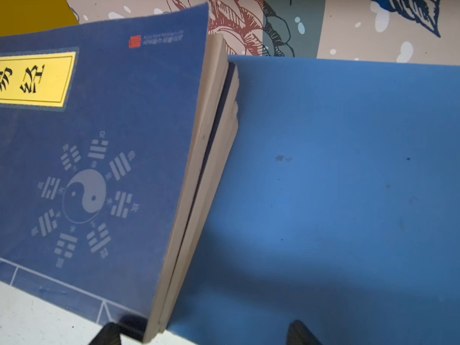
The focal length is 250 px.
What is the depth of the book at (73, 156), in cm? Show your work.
Actual span ≈ 14.0 cm
Edges: (17, 287), (134, 18)
Span in the image = √((134 - 17)² + (287 - 18)²) = 293 px
Distance from the camera = focal length × actual span / span in the image = 250 × 14.0 / 293 = 11.9 cm
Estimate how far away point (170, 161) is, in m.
0.113
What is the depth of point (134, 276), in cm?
10.6
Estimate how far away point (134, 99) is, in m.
0.125
